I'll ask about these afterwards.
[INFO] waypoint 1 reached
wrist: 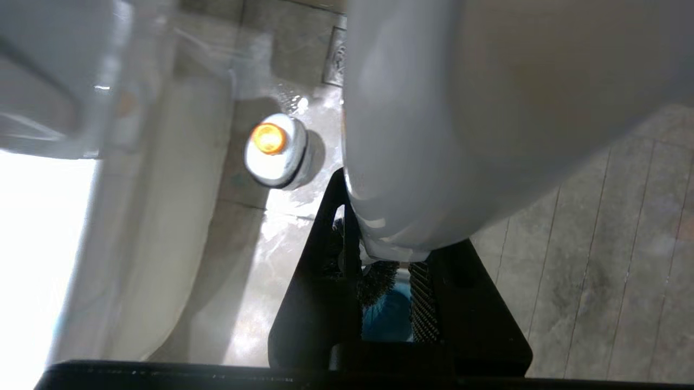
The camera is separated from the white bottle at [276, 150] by 34.3 cm.
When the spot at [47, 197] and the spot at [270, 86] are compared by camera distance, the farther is the spot at [270, 86].
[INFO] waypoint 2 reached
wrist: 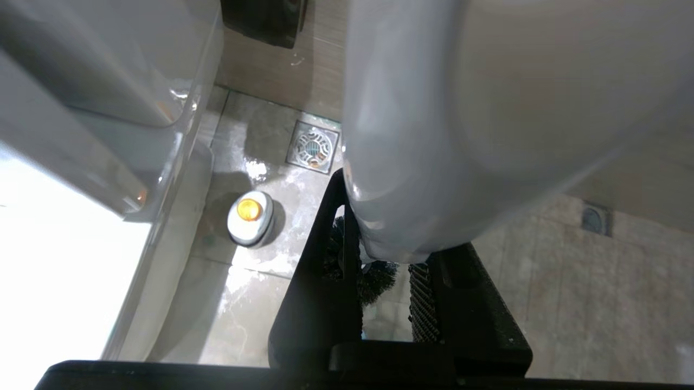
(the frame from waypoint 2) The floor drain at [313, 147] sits 77.7 cm from the camera.
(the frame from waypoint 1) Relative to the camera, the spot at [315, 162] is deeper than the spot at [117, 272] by 37.1 cm.
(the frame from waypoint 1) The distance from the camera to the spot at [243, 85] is 59.2 cm.
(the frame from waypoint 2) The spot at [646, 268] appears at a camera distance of 87.0 cm.
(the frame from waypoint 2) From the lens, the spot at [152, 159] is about 28.5 cm away.
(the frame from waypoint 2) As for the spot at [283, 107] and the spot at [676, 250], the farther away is the spot at [676, 250].
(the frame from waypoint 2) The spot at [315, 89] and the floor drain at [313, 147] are 14.2 cm apart.
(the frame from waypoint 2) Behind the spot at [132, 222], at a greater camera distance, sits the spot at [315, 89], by 37.4 cm.
